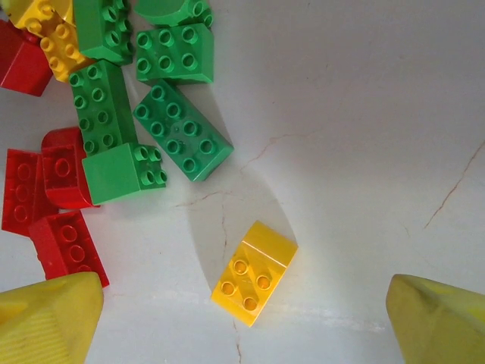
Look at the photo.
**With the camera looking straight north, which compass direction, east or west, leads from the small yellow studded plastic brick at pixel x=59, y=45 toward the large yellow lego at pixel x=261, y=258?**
East

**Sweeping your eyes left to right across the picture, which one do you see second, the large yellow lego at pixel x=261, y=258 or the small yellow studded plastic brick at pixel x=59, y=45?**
The large yellow lego

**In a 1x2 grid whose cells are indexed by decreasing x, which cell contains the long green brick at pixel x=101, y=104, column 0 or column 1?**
Column 1

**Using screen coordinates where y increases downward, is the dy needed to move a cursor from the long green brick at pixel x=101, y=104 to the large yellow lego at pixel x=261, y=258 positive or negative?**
Positive

